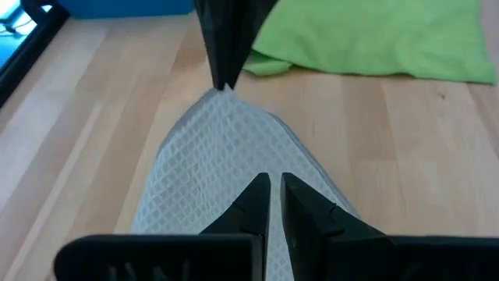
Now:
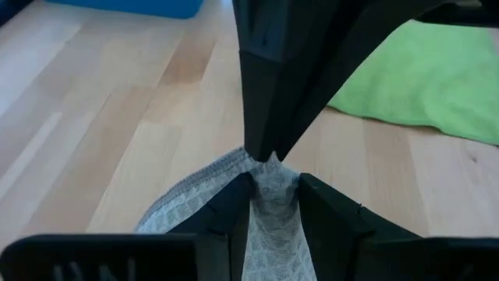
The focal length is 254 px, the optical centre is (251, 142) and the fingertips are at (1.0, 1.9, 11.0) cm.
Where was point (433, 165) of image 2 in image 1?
[404, 105]
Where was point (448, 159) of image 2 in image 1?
[418, 99]
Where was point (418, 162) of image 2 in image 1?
[390, 105]
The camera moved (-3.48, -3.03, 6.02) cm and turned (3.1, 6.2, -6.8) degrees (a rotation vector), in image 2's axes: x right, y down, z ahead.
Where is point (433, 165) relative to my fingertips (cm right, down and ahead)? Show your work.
Match in image 1: (404, 105)
Lens distortion: small
Without the rotation = (404, 105) rotated by (-3.1, -6.2, 6.8) degrees = (370, 136)
Shift in x = 370 - 433 = -63 px
Pixels from centre = 370 - 251 = 119 px
Depth = (focal length * move right - pixels from centre * move ahead) / shift = (254 * (-3.48) - 119 * 6.02) / (-63) = (-883.92 - 716.38) / (-63) = -1600.3 / (-63) = 25.4 cm
Right of the camera ~ 18.5 cm
Down from the camera ~ 2.3 cm
Offset = (right, down, depth) - fingertips = (18.5, 2.3, 25.4) - (1.0, 1.9, 11.0) = (17.5, 0.4, 14.4) cm
If I closed now, would that point be between the fingertips? no
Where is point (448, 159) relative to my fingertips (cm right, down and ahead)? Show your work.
Match in image 1: (418, 99)
Lens distortion: small
Without the rotation = (418, 99) rotated by (-3.1, -6.2, 6.8) degrees = (383, 132)
Shift in x = 383 - 448 = -65 px
Pixels from centre = 383 - 251 = 132 px
Depth = (focal length * move right - pixels from centre * move ahead) / shift = (254 * (-3.48) - 132 * 6.02) / (-65) = (-883.92 - 794.64) / (-65) = -1678.56 / (-65) = 25.8 cm
Right of the camera ~ 20.4 cm
Down from the camera ~ 1.7 cm
Offset = (right, down, depth) - fingertips = (20.4, 1.7, 25.8) - (1.0, 1.9, 11.0) = (19.4, -0.2, 14.8) cm
If I closed now, would that point be between the fingertips? no
